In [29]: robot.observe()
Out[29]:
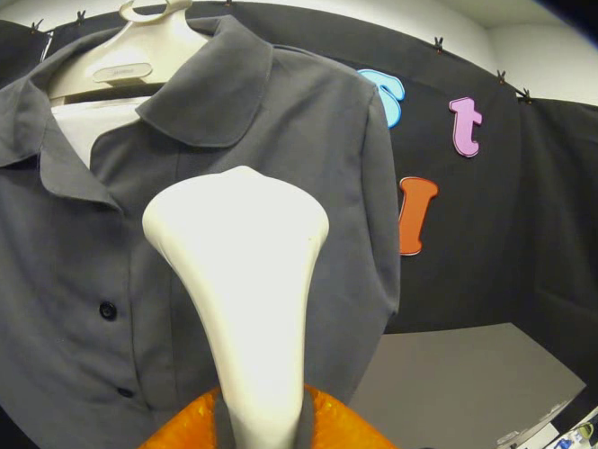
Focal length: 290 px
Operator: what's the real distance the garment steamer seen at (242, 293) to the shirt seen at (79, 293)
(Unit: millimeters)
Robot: approx. 155 mm
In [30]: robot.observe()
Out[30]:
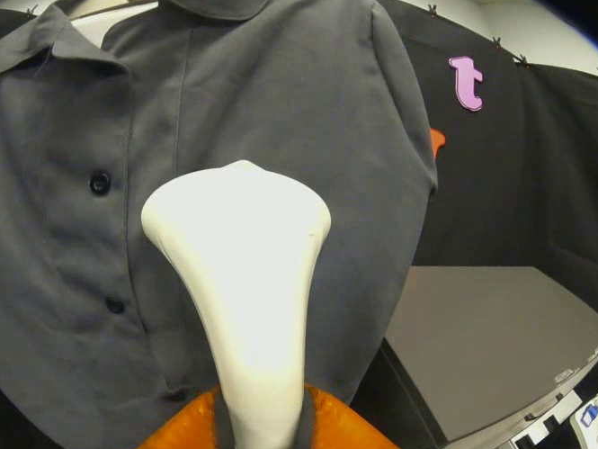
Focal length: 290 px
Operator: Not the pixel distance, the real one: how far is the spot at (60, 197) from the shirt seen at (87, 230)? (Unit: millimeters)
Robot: approx. 37 mm
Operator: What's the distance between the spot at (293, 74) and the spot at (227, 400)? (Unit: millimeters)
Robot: approx. 236 mm
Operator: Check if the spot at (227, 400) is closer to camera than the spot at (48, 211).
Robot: yes
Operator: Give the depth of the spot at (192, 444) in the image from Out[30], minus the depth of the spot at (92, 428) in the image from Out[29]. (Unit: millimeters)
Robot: -93 mm
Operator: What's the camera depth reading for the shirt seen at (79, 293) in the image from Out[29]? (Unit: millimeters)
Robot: approx. 167 mm
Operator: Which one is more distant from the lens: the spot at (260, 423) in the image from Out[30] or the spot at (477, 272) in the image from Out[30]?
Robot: the spot at (477, 272) in the image from Out[30]
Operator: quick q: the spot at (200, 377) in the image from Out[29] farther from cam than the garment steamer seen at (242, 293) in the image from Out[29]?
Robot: yes
